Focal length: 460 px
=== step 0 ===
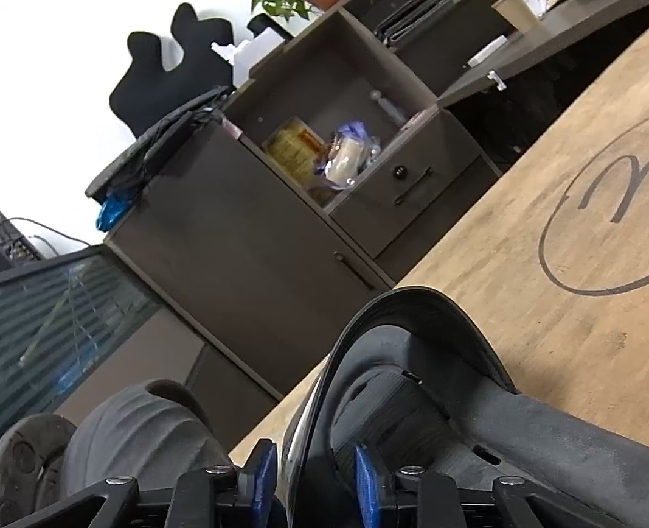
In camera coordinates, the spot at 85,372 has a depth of twenty-four inches.
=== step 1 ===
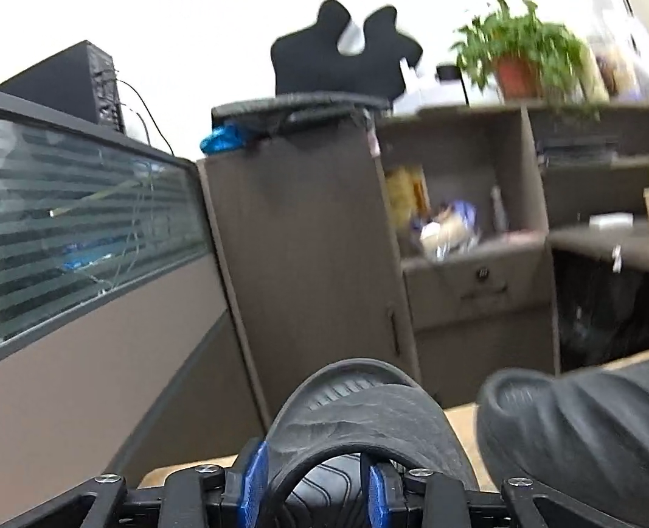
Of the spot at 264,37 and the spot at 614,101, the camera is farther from the spot at 264,37.
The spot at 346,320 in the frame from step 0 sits forty-four inches from the camera.
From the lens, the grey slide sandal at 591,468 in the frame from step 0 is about four inches away.
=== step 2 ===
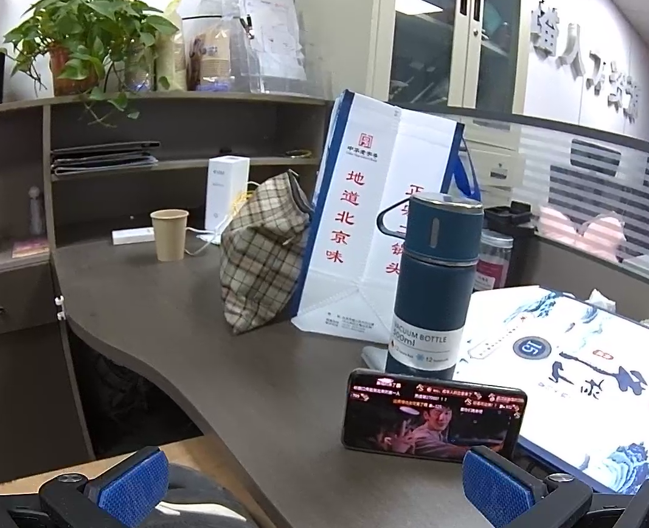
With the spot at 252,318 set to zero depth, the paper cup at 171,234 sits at ten inches.
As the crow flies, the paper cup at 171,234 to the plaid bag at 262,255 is thirteen inches.
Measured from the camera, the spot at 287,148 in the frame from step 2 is fifty-five inches away.
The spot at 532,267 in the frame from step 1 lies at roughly forty-three inches from the camera.
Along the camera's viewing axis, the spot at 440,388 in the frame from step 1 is forty-five inches out.
